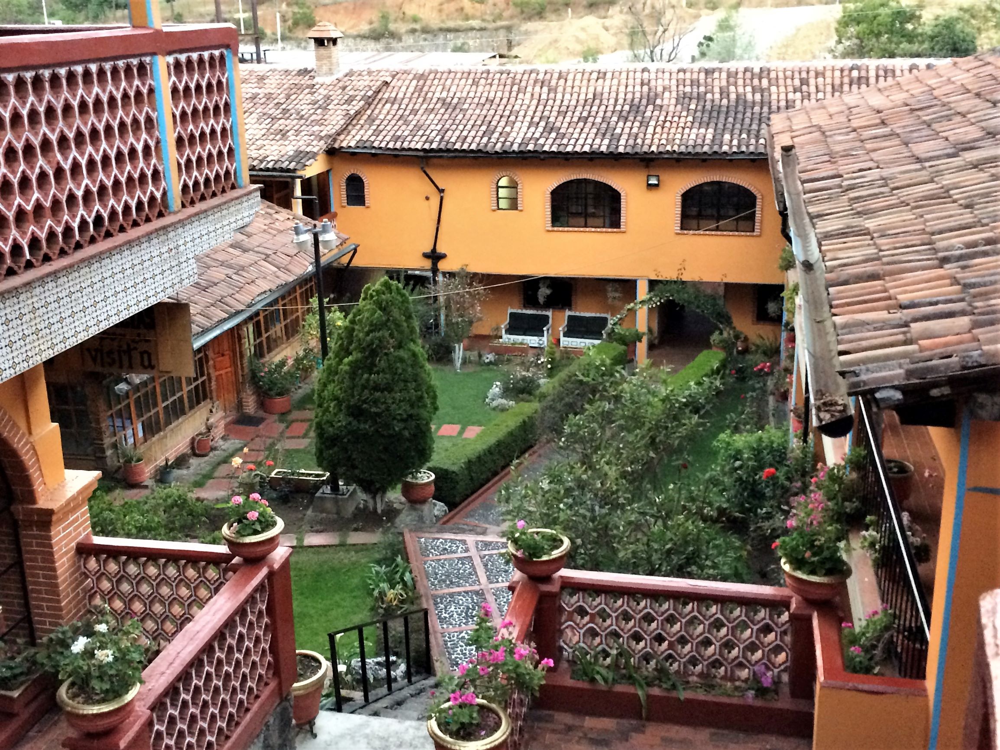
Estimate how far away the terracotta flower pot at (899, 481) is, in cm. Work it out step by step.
Edges: (888, 458), (901, 504)
Actual span ~ 33.0 cm
Apparent span = sqrt((901 - 888)**2 + (504 - 458)**2) = 48 px
Focal length ~ 1030 px
Distance = focal length * actual span / apparent span = 1030 * 33.0 / 48 = 708.1 cm
